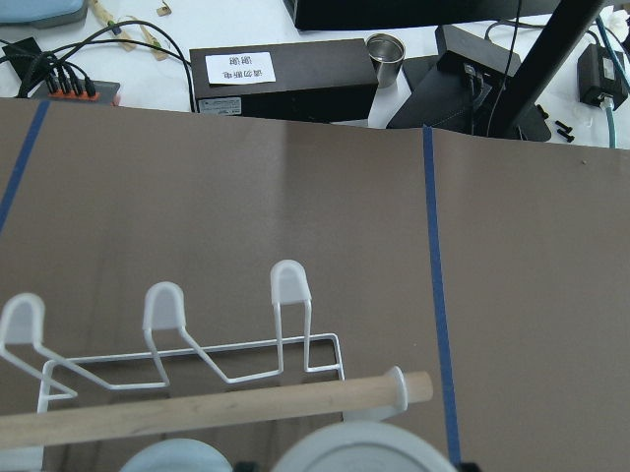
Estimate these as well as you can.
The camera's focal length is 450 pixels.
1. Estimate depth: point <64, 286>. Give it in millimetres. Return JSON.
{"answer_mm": 383}
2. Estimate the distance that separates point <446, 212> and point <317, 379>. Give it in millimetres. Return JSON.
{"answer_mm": 207}
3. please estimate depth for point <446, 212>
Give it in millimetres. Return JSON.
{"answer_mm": 454}
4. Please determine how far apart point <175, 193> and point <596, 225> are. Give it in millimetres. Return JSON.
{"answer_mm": 423}
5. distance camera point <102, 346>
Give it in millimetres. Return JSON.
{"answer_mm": 365}
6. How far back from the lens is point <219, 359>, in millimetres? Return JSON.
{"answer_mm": 369}
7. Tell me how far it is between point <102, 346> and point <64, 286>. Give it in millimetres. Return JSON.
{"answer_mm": 65}
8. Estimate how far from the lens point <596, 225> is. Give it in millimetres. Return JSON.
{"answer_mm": 467}
